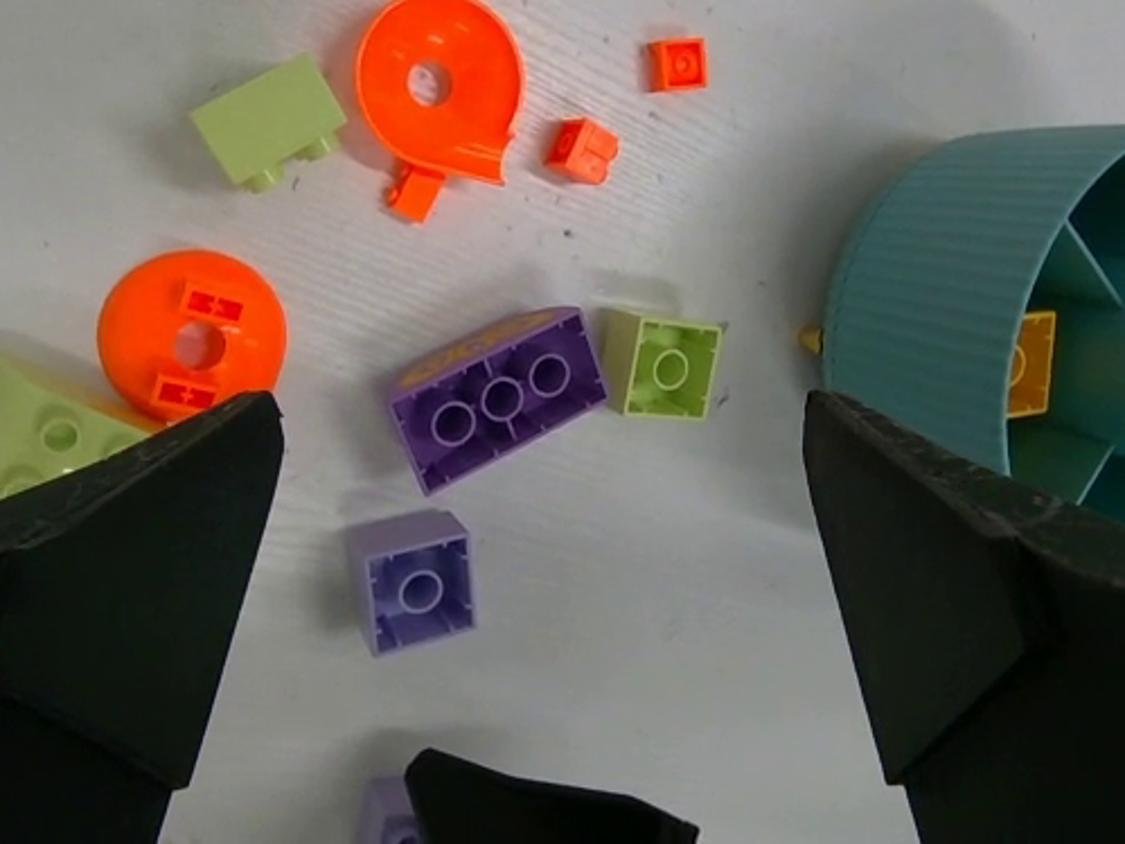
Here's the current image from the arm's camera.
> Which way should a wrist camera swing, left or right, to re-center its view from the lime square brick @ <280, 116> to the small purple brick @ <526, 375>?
Right
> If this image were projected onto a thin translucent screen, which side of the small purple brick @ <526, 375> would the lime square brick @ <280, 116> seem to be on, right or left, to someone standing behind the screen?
Right
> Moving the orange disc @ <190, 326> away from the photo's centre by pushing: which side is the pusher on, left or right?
Right
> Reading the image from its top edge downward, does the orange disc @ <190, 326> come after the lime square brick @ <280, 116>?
Yes
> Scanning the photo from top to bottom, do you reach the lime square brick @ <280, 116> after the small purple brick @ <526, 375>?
No
